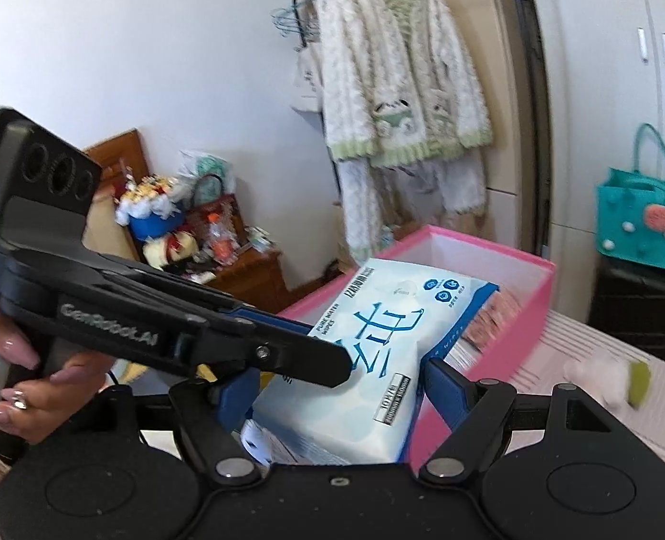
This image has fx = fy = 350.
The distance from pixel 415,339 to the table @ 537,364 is 13.3 in.
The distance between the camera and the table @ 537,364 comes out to 14.9 in.
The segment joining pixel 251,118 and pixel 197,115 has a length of 9.1 in.
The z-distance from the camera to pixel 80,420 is 2.5 in.
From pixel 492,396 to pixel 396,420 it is 1.7 in.
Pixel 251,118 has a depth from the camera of 54.0 in.
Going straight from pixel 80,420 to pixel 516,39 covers 54.8 in.
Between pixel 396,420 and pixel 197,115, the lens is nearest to pixel 396,420.
